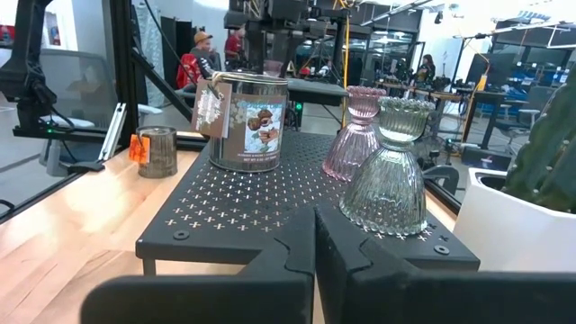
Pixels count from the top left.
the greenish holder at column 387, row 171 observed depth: 0.213 metres
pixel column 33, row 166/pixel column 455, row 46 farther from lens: pixel column 455, row 46
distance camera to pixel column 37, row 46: 0.701 metres
